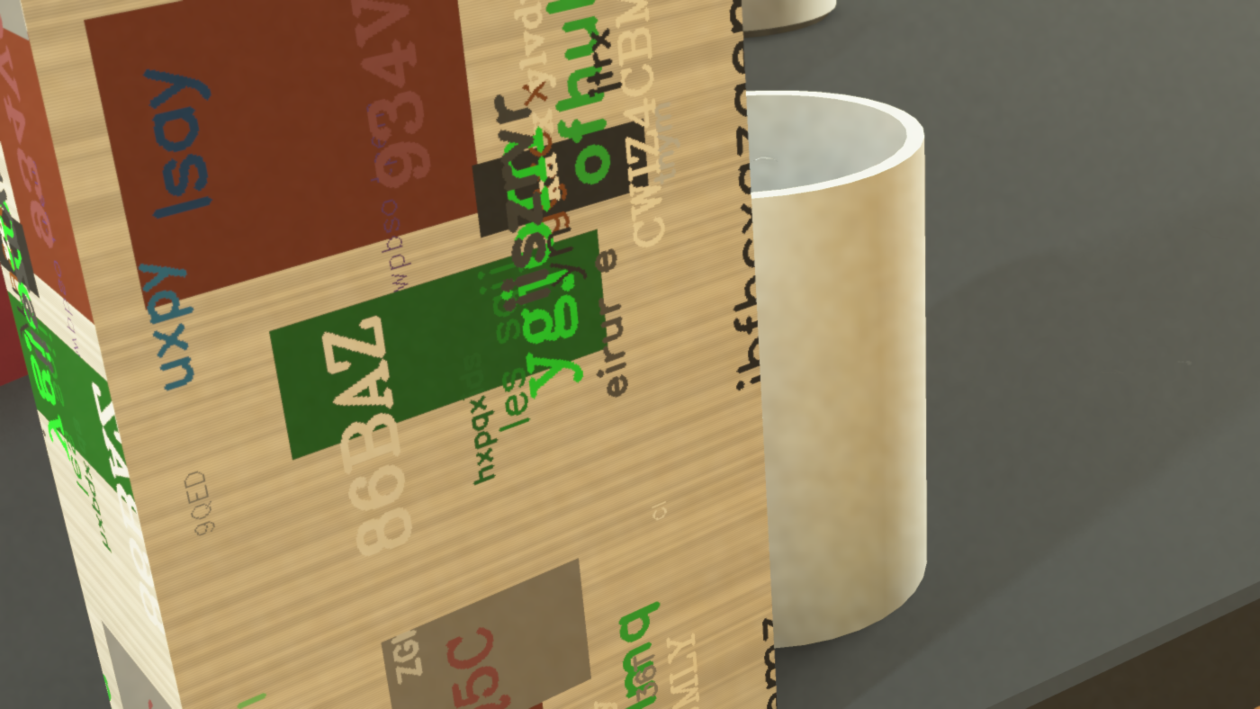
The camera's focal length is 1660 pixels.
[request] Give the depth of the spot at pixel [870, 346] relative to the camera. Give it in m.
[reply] I'd say 0.291 meters.
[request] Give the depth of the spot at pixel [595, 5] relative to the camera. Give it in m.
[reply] I'd say 0.214 meters.
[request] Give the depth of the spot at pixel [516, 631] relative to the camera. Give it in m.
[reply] I'd say 0.238 meters.
